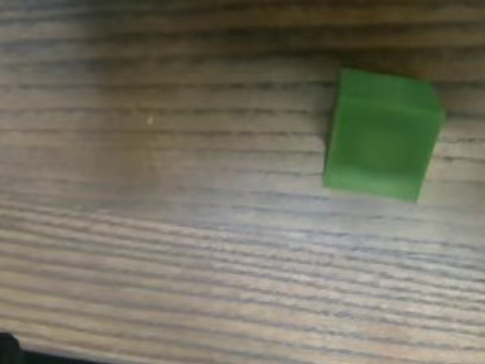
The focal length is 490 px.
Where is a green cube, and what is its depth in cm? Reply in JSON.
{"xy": [388, 112], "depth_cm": 12.0}
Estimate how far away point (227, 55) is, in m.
0.145
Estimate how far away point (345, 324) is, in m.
0.193
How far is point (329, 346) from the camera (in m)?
0.201
